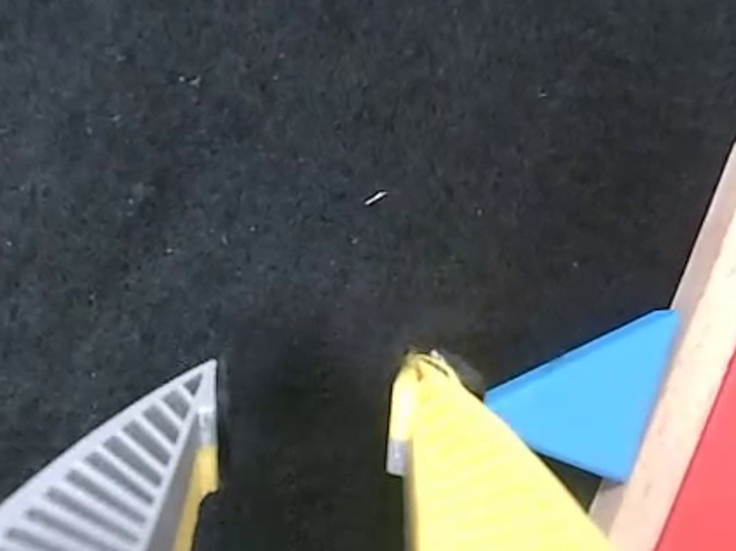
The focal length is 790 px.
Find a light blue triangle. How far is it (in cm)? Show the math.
Pixel: (585, 389)
Edge pixels: (576, 347), (633, 465)
Size in the image = sqrt((633 - 576)^2 + (465 - 347)^2) = 131 px
True size ≈ 2.4 cm
Distance from the camera = focal length * true size / size in the image = 790 * 2.4 / 131 = 14.5 cm
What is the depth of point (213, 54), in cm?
14.7
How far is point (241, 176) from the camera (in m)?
0.147
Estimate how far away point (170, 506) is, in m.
0.105
